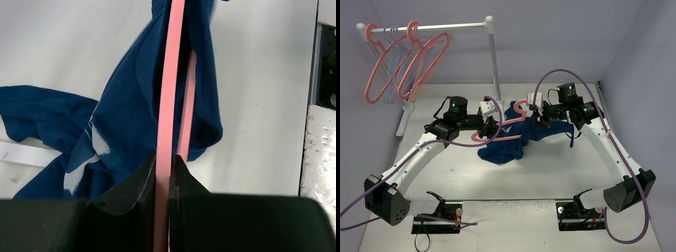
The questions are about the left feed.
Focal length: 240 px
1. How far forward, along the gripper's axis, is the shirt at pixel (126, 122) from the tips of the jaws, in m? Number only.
0.126
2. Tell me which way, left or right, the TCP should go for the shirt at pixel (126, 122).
left
